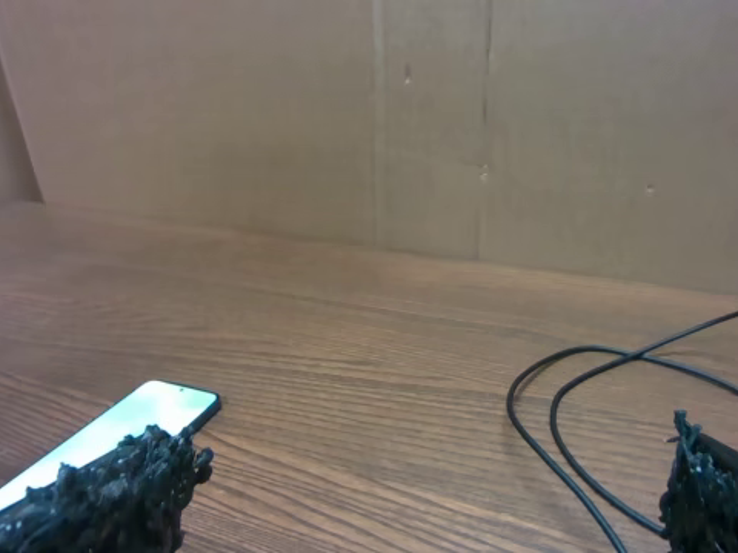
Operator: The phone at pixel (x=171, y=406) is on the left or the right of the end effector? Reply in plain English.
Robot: Pretty sure it's left.
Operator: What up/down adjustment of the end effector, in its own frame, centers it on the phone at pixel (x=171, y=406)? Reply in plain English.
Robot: It's 18.1 cm down in the gripper's frame.
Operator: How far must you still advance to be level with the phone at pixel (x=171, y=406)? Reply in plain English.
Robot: That'd be 23.3 cm.
